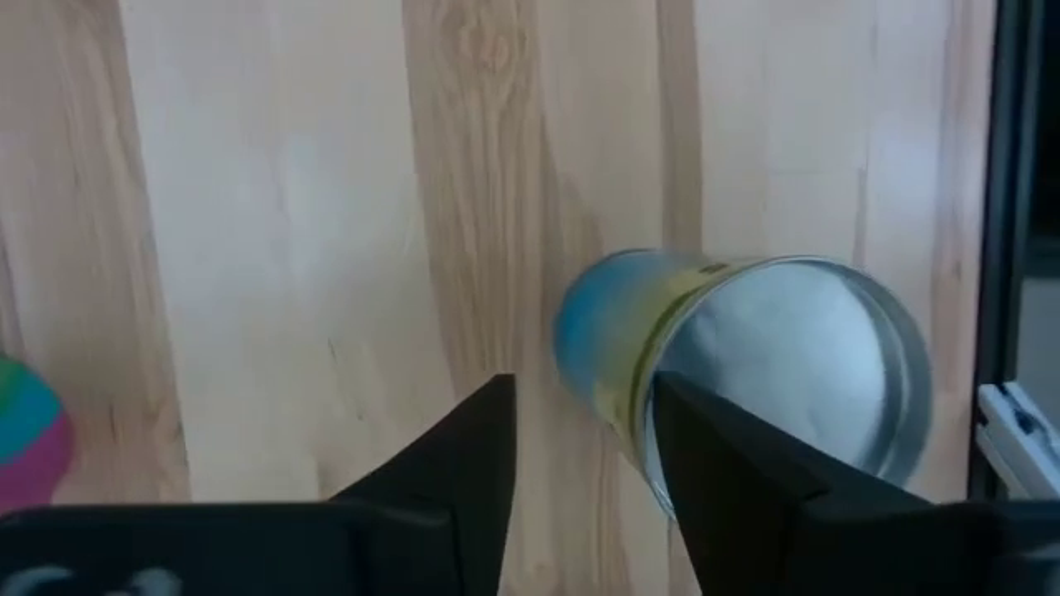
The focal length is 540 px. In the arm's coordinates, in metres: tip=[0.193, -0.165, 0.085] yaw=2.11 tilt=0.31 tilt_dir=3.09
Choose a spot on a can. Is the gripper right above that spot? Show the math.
Can: at (656, 313)
Going straight down, the gripper lands at: (517, 330)
Gap right in the image ≈ 0.016 m
Gap up in the image ≈ 0.016 m
Image right, in the arm's axes = (cos(yaw), sin(yaw)) = (cos(2.11), sin(2.11)) = (-0.513, 0.858)
Image up, in the arm's axes = (-sin(yaw), cos(yaw)) = (-0.858, -0.513)
Move = gap right × image right + gap up × image up = 0.016 × (-0.513, 0.858) + 0.016 × (-0.858, -0.513) = (-0.022, 0.006) m
Goal = tip + move = (0.193, -0.165) + (-0.022, 0.006) = (0.171, -0.159) m
Distance to move = √((-0.022)² + 0.006²) = 0.023 m
Lined up (within 0.02 m)? 0.023 ≥ 0.02, so no
